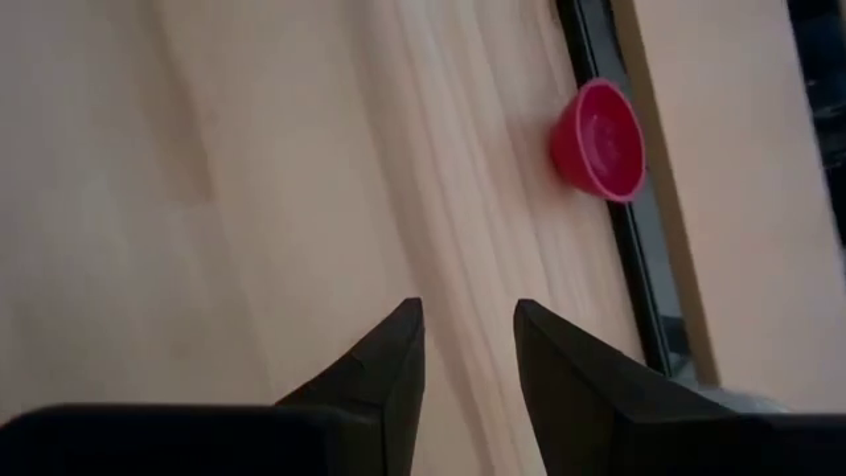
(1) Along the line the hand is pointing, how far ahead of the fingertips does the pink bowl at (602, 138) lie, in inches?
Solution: The pink bowl is 13.6 inches ahead.
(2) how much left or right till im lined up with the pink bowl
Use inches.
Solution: I'd say 6.6 inches right.
